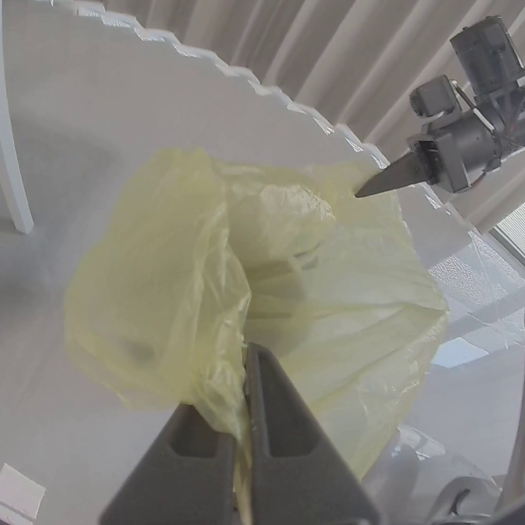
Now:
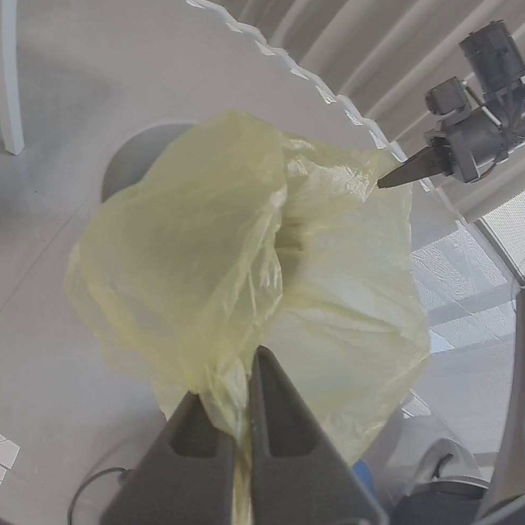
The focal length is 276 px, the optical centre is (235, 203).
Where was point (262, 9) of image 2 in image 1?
[253, 49]
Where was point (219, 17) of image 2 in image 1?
[211, 63]
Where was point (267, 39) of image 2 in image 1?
[260, 79]
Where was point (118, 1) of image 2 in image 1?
[111, 59]
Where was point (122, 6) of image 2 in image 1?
[115, 64]
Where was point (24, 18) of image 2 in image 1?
[21, 87]
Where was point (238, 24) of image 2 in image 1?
[231, 68]
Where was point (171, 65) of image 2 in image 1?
[169, 121]
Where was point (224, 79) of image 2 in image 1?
[222, 128]
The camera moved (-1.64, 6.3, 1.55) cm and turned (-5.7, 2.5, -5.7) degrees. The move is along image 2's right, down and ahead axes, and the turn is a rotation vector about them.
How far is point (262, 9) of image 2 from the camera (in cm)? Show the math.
Same point in image 1: (253, 49)
Lens distortion: too large to triangulate
Estimated depth ≈ 108.8 cm
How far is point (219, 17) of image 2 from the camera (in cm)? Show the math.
Same point in image 1: (211, 63)
Lens distortion: too large to triangulate
Estimated depth ≈ 113.9 cm
